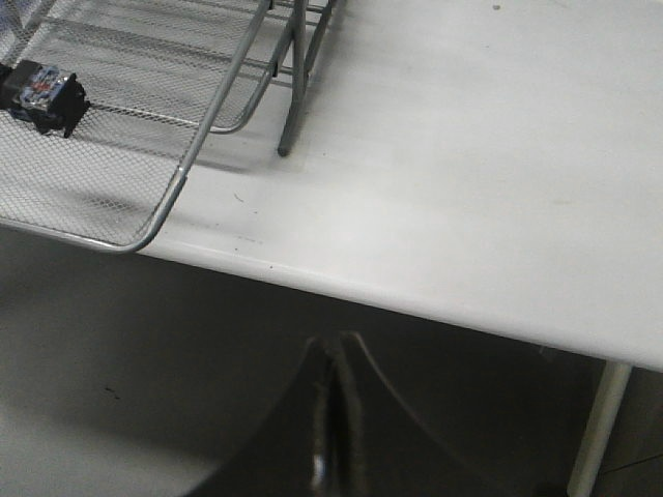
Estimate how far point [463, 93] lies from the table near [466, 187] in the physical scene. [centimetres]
11.7
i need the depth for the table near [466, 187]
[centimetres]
44.3
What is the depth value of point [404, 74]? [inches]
20.3
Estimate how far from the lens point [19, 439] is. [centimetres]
104.1
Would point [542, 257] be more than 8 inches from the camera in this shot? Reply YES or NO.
YES
